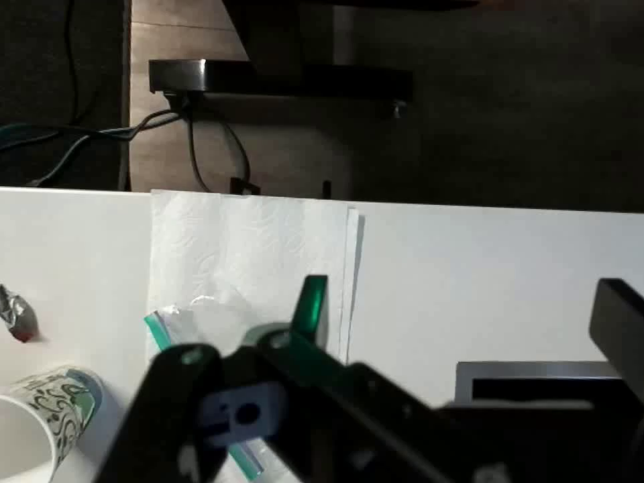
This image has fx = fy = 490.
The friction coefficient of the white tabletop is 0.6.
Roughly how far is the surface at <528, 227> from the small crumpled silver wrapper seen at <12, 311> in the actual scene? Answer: approximately 18.9 inches
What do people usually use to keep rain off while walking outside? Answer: An umbrella or a raincoat.
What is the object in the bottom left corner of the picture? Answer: It is a paper cup with a green and dark leafy swirl pattern on its outside.
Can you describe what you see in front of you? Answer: I am looking down at a white table with paper towels, a plastic bag, a patterned cup and a small crumpled piece of foil on it. Part of a dark gripper covers the bottom of the view. Beyond the table edge there is a dim floor with some cables and a black stand or leg.
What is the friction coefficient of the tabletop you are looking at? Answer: The tabletop's friction coefficient is 0.6.
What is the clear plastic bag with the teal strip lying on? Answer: The clear plastic bag is lying on a white paper towel.
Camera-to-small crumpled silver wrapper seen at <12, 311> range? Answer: approximately 18.2 inches
